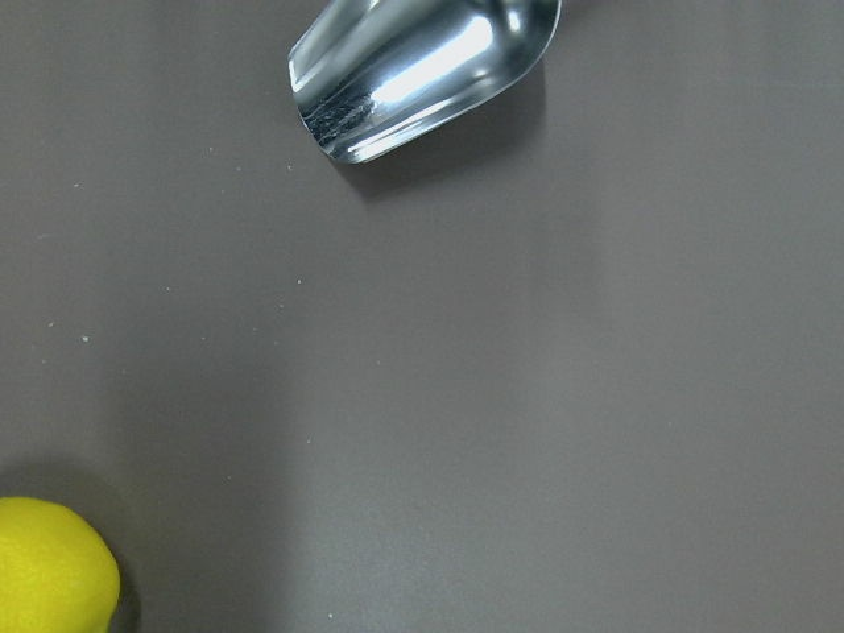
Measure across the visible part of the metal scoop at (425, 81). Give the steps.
True size ≈ 11.7 cm
Endpoints: (290, 81), (514, 81)
Size in the image = 514 − 290 = 224 px
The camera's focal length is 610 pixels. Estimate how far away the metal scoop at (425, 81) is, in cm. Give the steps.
Distance = focal length × true size ÷ size in the image = 610 × 11.7 ÷ 224 = 31.9 cm
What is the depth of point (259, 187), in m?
0.335
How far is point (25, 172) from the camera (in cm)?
33.1
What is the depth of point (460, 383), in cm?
33.5
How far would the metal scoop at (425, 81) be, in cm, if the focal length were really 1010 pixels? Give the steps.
Distance = focal length × true size ÷ size in the image = 1010 × 11.7 ÷ 224 = 52.8 cm
